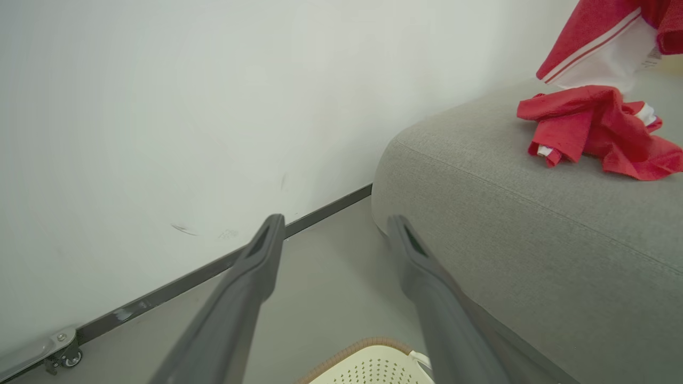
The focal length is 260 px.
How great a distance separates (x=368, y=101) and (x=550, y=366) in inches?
29.26

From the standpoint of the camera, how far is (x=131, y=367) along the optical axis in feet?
1.798

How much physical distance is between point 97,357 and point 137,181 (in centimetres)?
43.0

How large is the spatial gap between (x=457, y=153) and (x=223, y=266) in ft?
2.234

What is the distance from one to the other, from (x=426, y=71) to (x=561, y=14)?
0.912 meters

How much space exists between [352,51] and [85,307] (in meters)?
0.903

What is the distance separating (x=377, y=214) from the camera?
674mm

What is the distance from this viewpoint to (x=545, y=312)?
1.254 ft

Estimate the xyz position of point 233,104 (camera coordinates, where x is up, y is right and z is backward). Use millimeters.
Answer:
(219, -241, -572)

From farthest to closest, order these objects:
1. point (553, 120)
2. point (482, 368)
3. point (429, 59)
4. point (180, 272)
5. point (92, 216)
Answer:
point (429, 59)
point (180, 272)
point (92, 216)
point (553, 120)
point (482, 368)

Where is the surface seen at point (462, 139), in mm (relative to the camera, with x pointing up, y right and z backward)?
(120, 225, -486)

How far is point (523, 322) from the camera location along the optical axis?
42.2 cm

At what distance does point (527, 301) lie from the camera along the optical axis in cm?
39.9

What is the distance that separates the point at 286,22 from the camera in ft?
1.812

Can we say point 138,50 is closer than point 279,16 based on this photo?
Yes

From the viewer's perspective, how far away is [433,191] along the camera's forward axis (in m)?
0.490

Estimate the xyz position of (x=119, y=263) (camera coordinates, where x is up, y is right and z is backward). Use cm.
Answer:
(-13.9, -51.5, -58.0)

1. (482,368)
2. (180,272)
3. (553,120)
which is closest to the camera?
(482,368)

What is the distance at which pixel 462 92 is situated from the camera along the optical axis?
103.0cm

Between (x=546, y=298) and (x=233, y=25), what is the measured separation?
72.4 centimetres

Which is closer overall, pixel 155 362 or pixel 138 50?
pixel 138 50

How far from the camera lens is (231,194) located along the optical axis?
670 millimetres

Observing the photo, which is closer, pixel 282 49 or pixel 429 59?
pixel 282 49
